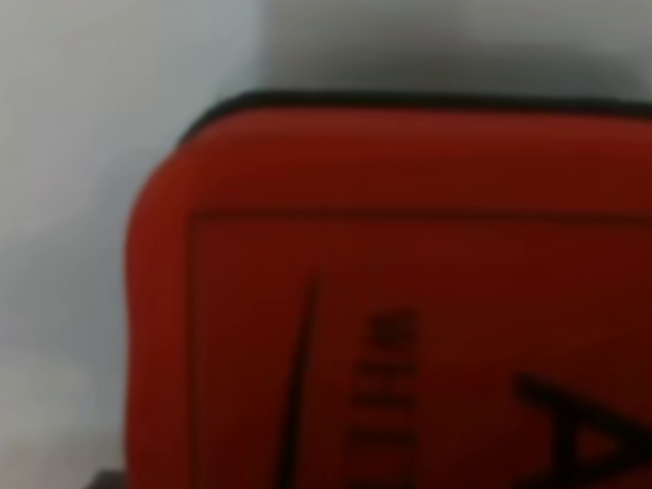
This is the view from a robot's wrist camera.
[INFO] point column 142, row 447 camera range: 10cm
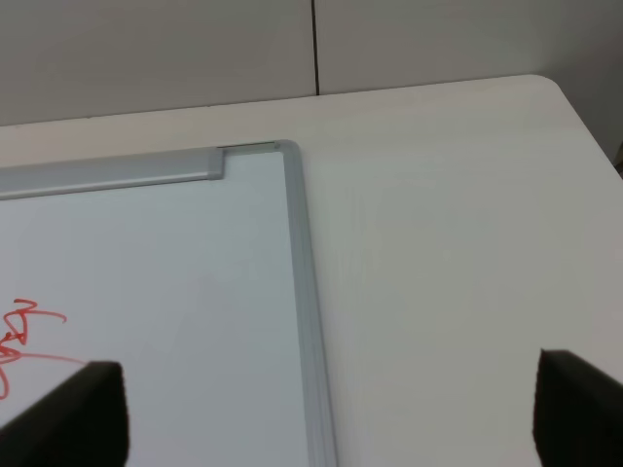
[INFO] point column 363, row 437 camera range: 38cm
